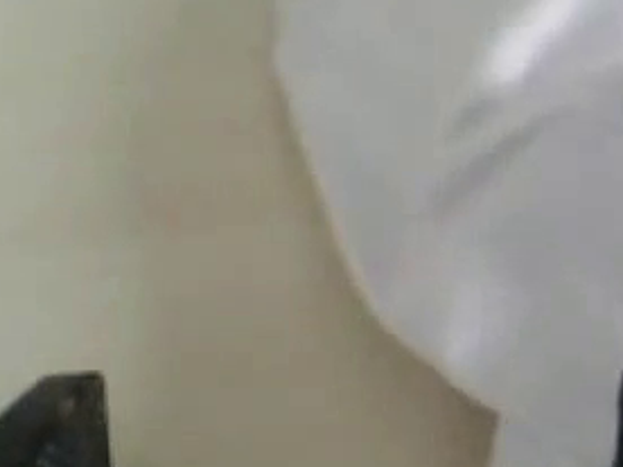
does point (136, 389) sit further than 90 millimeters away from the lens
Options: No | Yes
Yes
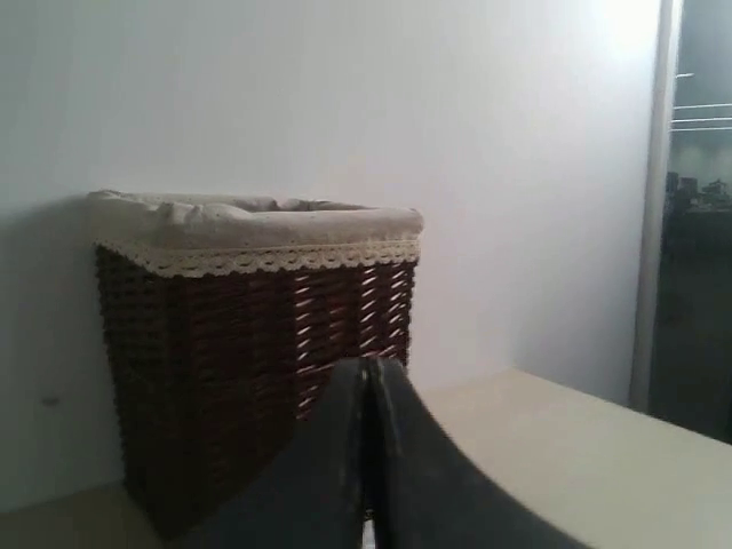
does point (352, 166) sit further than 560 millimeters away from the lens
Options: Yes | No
Yes
